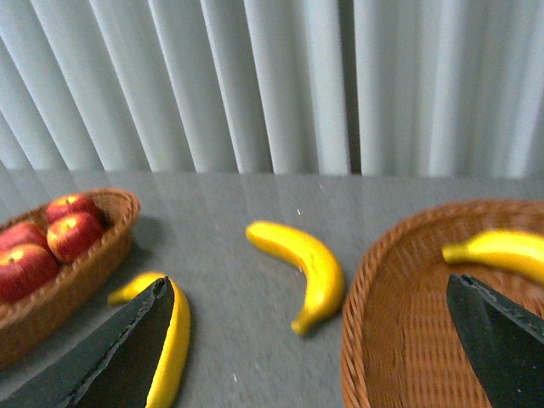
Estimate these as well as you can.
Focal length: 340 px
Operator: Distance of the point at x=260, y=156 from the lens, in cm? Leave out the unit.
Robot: 69.9
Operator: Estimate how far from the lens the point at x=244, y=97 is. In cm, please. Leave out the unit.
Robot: 63.5
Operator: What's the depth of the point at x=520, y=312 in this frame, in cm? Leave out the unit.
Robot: 7.8
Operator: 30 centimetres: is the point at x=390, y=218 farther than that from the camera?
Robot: Yes.
